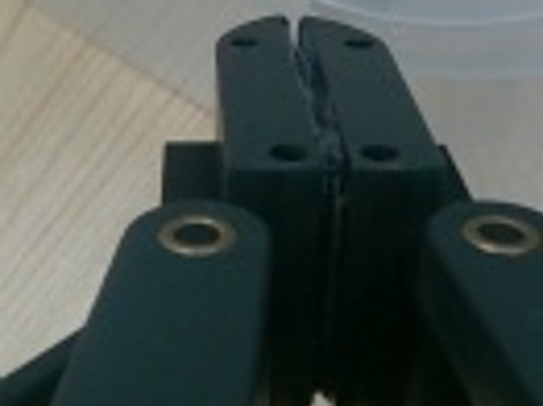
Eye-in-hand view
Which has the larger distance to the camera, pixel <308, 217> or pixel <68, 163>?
Pixel <68, 163>.
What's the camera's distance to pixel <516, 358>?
~6.5 centimetres.
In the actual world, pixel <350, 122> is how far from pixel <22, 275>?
~13.2 centimetres.
